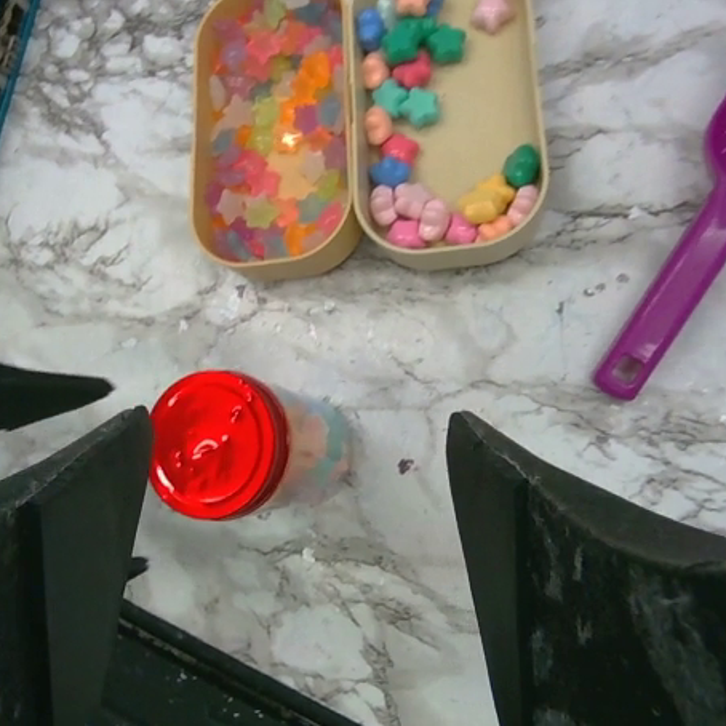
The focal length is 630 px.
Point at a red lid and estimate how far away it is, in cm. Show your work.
Location: (221, 422)
Endpoints: (219, 371), (219, 518)
Apparent size = 518 - 371 = 147 px
Real size ≈ 6.0 cm
Depth = focal length · real size / apparent size = 630 · 6.0 / 147 = 25.7 cm
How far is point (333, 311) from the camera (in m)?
0.384
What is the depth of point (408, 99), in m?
0.371
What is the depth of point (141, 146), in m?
0.453
